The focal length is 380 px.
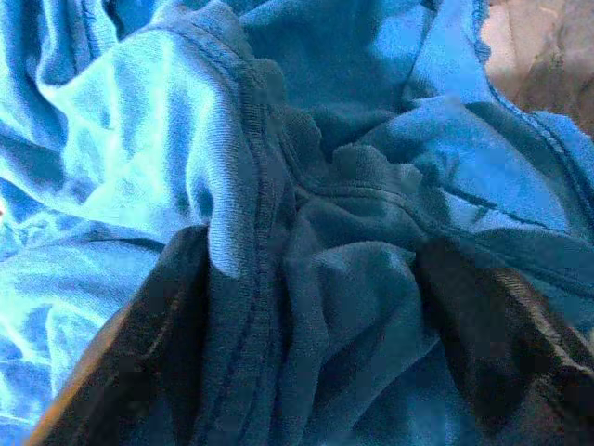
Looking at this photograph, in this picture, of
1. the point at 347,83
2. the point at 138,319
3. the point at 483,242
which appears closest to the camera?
the point at 138,319

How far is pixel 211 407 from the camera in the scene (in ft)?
0.232

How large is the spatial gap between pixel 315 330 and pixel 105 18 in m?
0.117

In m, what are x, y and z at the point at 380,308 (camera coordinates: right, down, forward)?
(0.019, 0.020, 0.088)

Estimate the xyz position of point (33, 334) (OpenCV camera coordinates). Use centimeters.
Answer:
(-7.3, 3.1, 10.3)

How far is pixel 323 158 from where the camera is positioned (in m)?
0.117

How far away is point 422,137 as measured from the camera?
0.402 feet

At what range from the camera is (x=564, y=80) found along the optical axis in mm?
681

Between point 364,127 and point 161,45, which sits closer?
point 161,45

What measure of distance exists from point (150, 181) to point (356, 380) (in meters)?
0.069

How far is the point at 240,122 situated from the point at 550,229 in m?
0.088

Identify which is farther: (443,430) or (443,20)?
(443,20)

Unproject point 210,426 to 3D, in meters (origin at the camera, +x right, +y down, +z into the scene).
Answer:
(-0.017, 0.038, 0.070)

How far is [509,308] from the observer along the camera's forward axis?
2.62 inches

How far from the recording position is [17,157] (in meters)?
0.121

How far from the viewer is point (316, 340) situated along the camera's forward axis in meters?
0.077

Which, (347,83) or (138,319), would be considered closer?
(138,319)

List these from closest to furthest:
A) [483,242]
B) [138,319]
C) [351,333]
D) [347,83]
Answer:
[138,319] → [351,333] → [483,242] → [347,83]

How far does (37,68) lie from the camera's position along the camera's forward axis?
11.8 centimetres

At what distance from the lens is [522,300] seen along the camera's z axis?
0.066 m

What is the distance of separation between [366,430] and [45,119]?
0.132m

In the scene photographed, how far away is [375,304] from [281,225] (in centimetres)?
2.8

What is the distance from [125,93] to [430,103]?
0.094 metres
